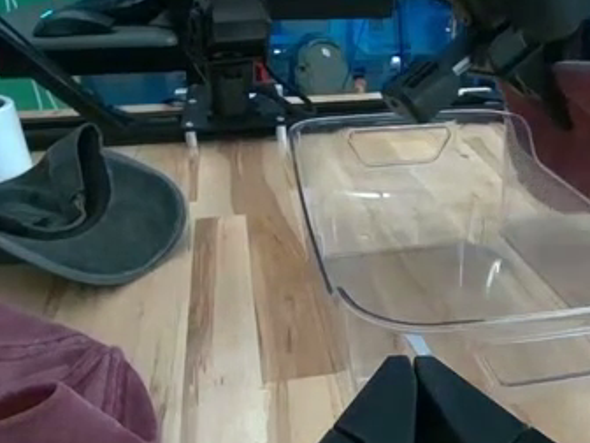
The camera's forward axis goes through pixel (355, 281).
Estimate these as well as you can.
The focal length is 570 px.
Q1. With the camera at the origin and axes x right, y down, z forward, what are the coordinates of the dark hat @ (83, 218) in mm?
A1. -230, -51, 467

